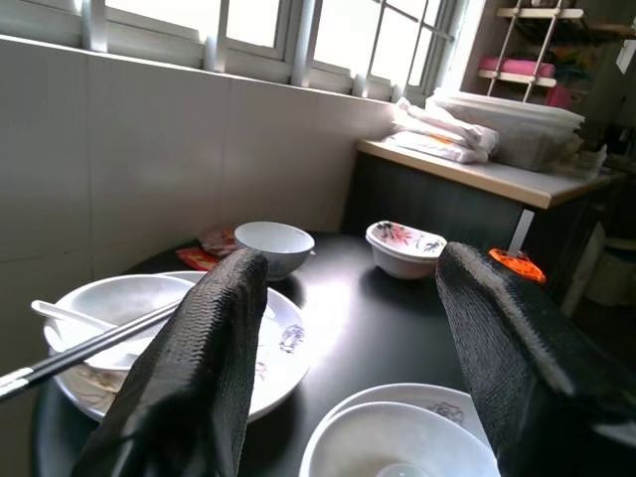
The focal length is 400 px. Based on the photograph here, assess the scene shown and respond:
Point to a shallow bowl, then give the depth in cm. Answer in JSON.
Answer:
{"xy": [110, 298], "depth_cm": 34.8}

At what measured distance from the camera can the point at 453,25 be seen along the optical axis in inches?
48.53

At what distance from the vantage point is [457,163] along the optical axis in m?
0.851

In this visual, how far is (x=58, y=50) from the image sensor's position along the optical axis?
39.1cm

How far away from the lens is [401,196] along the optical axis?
82.3cm

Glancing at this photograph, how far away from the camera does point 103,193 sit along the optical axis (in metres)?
0.476

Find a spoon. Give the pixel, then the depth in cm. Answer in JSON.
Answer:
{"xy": [61, 312], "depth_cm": 30.9}

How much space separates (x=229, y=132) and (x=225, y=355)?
0.556 m

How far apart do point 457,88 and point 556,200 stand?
2.108 feet

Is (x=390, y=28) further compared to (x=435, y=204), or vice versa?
(x=390, y=28)

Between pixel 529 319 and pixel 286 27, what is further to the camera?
pixel 286 27

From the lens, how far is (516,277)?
7.7 cm

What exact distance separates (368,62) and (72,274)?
0.795 metres

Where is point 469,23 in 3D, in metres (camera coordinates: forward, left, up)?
(1.212, -0.452, 0.632)

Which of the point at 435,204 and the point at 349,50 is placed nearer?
the point at 435,204

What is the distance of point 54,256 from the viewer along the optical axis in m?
0.461

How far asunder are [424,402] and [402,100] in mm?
800

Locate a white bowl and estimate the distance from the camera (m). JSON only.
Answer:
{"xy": [397, 442], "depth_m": 0.291}

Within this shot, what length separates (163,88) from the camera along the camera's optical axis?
1.588 ft

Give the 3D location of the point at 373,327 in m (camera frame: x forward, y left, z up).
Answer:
(0.505, -0.067, -0.118)
